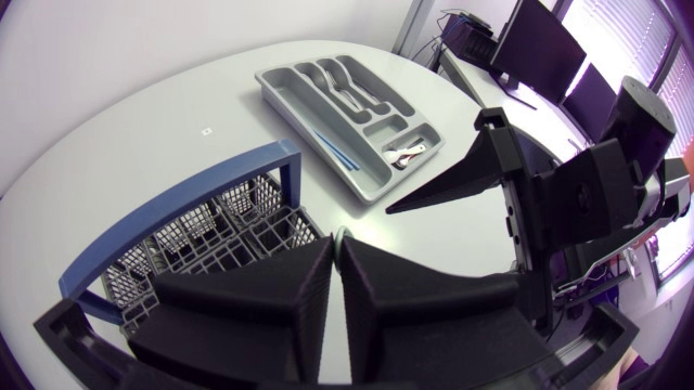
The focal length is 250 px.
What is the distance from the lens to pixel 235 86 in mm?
518

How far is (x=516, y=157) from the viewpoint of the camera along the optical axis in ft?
0.401

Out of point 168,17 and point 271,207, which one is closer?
point 271,207

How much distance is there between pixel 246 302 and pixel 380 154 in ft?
1.344

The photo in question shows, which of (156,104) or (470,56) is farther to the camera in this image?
(470,56)

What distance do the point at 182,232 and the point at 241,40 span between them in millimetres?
622

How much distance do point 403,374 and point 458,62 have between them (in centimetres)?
133.0

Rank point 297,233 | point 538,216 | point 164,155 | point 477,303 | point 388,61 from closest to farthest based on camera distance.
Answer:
point 477,303, point 538,216, point 297,233, point 164,155, point 388,61

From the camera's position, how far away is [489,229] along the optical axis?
444 mm

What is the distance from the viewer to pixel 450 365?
2.7 cm

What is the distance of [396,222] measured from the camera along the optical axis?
402 mm

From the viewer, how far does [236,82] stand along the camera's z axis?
526 mm

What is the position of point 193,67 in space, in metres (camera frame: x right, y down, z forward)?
(-0.396, -0.301, 0.548)

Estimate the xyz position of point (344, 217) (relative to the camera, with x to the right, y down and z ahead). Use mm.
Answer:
(12, 64, 386)

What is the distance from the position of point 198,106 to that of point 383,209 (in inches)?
16.94

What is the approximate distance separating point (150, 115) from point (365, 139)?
46.3 centimetres

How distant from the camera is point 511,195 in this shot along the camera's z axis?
0.130m

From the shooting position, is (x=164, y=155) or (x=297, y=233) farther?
(x=164, y=155)

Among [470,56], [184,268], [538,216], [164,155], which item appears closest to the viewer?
[538,216]

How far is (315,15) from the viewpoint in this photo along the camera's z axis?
2.367 feet

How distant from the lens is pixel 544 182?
10.5 cm

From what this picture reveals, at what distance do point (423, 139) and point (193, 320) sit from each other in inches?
22.74

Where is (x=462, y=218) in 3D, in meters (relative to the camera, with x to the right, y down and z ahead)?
(0.252, 0.084, 0.443)
